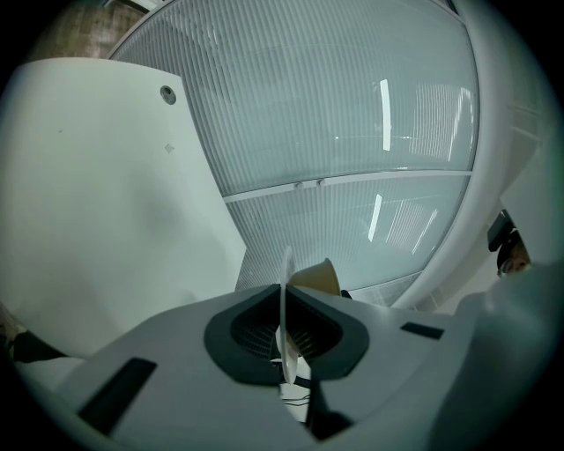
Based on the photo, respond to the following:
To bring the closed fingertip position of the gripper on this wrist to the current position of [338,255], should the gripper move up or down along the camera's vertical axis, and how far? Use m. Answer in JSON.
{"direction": "down", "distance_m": 0.161}

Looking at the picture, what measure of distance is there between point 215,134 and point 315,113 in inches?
15.42

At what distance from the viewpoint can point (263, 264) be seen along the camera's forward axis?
89.2cm

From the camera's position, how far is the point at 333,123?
0.417 meters

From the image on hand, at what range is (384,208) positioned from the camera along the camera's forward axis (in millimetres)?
631

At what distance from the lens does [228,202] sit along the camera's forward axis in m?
0.586

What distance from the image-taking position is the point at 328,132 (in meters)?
0.439

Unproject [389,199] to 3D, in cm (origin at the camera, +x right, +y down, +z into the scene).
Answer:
(57.0, -13.2, 59.8)

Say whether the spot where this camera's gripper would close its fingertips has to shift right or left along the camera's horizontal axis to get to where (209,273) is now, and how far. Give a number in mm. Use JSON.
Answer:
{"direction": "left", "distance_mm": 242}

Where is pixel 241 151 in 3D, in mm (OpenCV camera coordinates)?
(-166, -293, 488)

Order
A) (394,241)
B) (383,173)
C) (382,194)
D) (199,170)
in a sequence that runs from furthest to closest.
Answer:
1. (394,241)
2. (382,194)
3. (383,173)
4. (199,170)

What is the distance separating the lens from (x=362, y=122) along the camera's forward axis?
0.402 meters

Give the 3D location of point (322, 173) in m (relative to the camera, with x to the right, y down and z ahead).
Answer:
(0.172, -0.220, 0.539)

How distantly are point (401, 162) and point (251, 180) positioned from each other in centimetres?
71.5

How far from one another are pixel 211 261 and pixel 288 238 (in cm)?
44.4

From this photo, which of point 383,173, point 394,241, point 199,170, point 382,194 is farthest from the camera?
point 394,241

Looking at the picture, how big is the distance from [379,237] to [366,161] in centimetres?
51.4

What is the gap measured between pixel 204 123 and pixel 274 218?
1.725 ft

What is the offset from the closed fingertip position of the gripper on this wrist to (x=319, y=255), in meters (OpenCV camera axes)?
(0.231, 0.156, 0.731)

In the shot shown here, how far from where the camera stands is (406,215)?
0.653 m

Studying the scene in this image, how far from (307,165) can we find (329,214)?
0.276 meters

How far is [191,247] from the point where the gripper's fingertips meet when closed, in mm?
337

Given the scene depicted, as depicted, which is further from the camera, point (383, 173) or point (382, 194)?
point (382, 194)

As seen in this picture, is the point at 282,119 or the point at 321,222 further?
the point at 321,222

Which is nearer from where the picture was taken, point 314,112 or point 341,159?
point 314,112

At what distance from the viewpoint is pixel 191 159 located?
1.125ft

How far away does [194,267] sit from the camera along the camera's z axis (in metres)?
0.320
